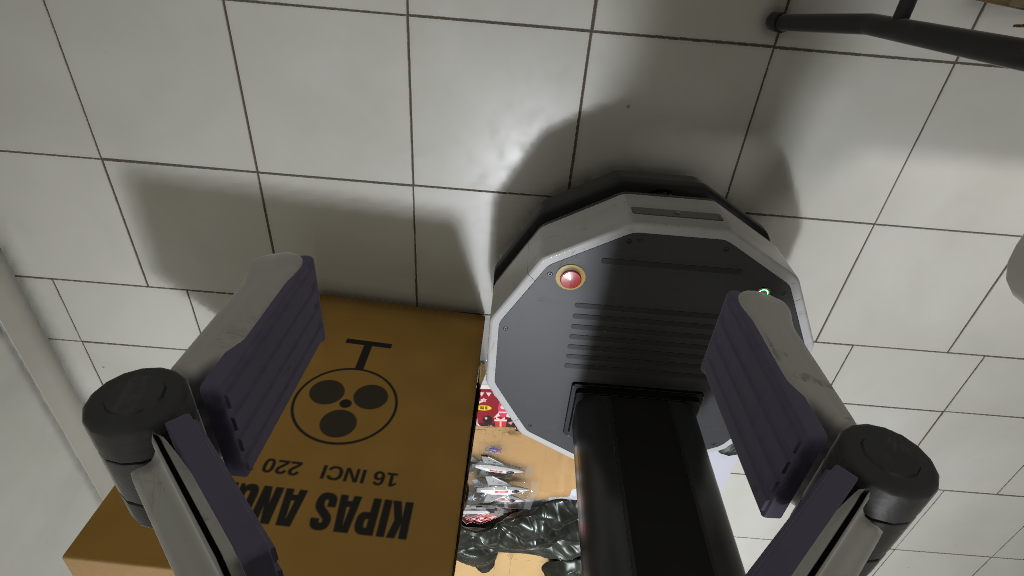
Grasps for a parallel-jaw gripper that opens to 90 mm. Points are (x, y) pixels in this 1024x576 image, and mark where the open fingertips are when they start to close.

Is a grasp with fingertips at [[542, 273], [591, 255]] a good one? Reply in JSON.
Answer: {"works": false, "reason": "slips"}

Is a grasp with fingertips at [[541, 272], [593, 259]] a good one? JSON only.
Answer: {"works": false, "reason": "slips"}

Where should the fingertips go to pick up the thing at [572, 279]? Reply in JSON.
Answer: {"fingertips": [[553, 279], [589, 276]]}

